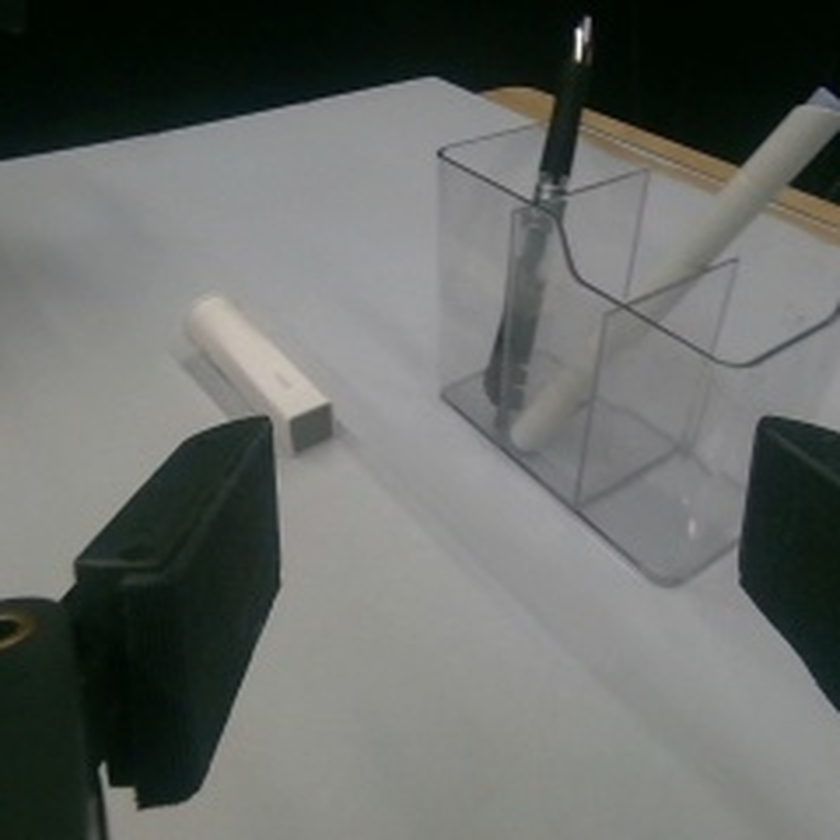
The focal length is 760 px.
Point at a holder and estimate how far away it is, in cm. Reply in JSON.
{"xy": [659, 362], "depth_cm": 20.0}
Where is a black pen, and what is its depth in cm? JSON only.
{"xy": [505, 376], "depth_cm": 26.4}
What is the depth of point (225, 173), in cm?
49.9
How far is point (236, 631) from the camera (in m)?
0.082
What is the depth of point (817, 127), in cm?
20.3
